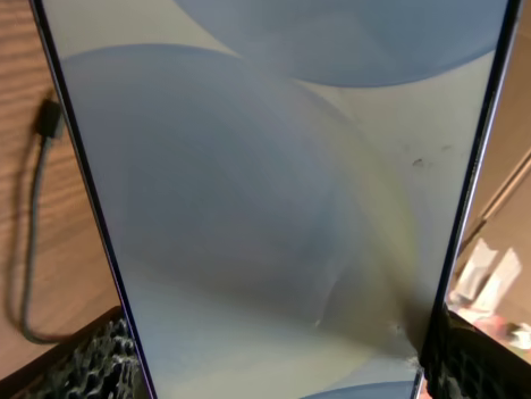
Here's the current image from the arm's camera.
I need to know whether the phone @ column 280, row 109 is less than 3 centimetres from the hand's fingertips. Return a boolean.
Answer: False
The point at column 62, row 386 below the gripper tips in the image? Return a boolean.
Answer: True
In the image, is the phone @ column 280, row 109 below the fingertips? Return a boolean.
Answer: False
